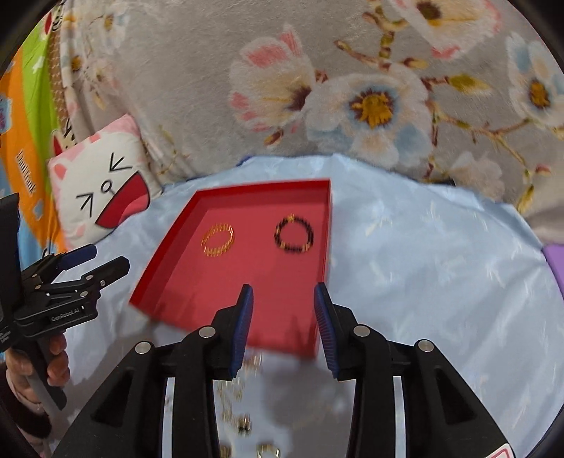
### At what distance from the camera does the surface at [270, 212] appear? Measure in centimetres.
roughly 36.3 cm

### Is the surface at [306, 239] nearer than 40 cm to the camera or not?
yes

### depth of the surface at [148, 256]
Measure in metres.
roughly 0.366 m

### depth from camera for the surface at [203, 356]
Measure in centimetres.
roughly 6.5 cm

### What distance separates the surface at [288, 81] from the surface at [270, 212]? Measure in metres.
roughly 0.223 m

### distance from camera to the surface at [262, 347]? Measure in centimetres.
roughly 21.4 cm

